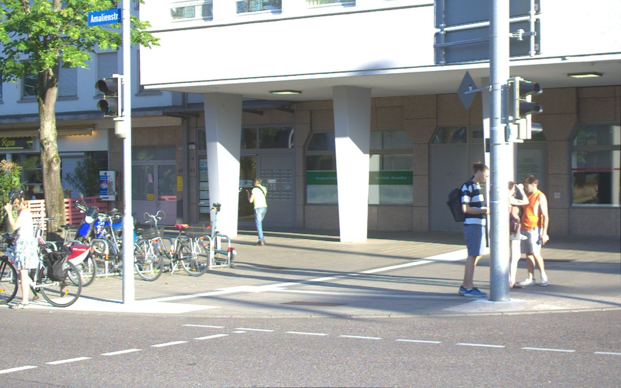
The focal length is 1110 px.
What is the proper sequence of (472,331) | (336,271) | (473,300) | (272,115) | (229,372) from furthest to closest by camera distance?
(272,115)
(336,271)
(473,300)
(472,331)
(229,372)

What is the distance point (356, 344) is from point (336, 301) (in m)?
4.63

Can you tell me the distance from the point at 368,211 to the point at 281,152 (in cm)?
712

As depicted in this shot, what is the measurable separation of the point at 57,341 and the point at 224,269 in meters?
10.9

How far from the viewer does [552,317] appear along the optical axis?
46.9 feet

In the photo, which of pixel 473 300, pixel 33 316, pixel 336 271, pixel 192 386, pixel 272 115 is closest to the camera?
pixel 192 386

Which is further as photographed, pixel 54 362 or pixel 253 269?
pixel 253 269

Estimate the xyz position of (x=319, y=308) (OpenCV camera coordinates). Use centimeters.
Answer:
(15, 159, 1493)

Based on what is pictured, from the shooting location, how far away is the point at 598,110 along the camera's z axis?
2937 cm

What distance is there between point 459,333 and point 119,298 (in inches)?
238

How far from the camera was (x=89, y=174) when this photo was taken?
127 feet

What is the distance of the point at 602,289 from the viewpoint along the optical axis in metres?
17.2

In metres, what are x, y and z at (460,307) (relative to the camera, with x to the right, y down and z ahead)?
(2.06, 1.59, 15.00)

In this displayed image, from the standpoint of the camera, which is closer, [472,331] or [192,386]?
[192,386]

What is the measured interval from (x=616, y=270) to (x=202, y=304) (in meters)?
8.48

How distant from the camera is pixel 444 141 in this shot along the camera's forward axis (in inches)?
1262

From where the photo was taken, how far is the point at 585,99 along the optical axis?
96.3 ft

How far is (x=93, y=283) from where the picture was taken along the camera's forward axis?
18.1m

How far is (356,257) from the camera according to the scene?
24.4 meters

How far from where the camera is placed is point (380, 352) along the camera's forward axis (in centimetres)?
1076

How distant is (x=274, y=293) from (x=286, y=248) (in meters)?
9.82

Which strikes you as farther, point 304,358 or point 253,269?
point 253,269

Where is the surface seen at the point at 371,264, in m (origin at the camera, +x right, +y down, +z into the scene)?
(1.30, 1.52, 22.80)
